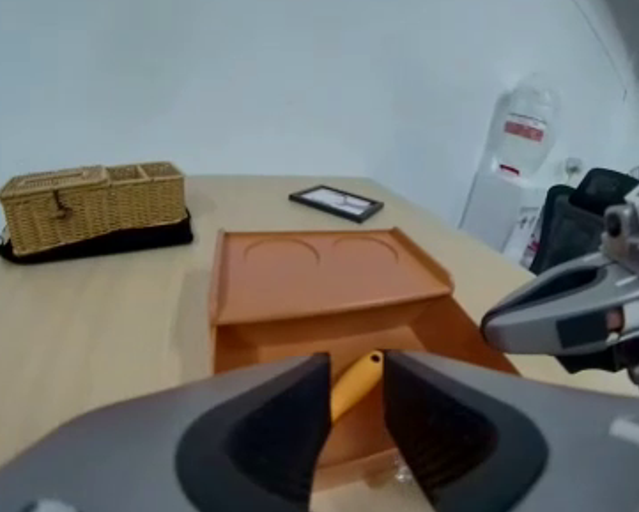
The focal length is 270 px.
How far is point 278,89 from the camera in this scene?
0.710 metres

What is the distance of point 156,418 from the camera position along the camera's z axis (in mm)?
57

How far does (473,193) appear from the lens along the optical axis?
1212 millimetres

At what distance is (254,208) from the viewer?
586mm

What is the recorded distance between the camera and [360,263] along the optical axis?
11.94 inches

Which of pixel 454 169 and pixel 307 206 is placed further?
pixel 454 169

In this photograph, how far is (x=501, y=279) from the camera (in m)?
0.431

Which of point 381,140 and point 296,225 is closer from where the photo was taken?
point 296,225

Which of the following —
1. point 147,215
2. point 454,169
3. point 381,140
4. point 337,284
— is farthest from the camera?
point 454,169

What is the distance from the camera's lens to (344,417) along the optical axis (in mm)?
212

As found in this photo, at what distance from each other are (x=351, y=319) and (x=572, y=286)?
193 mm

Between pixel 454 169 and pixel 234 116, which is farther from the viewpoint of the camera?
pixel 454 169

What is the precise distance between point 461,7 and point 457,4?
24 mm

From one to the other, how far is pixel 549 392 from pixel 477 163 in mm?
1410

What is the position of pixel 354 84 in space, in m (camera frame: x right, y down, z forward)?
(0.110, -0.568, 0.769)

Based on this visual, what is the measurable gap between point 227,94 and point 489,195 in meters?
1.212

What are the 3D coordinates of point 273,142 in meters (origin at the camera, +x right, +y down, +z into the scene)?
(-0.150, -0.356, 0.794)

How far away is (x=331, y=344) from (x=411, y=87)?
96.6 centimetres

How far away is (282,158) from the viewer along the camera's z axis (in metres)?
0.831

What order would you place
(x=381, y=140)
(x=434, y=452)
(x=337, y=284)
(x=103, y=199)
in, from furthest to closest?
(x=381, y=140) → (x=103, y=199) → (x=337, y=284) → (x=434, y=452)

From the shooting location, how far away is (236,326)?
0.724 feet

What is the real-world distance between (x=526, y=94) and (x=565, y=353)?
52.67 inches

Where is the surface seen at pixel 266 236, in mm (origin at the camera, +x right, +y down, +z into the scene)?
(-66, -24, 327)
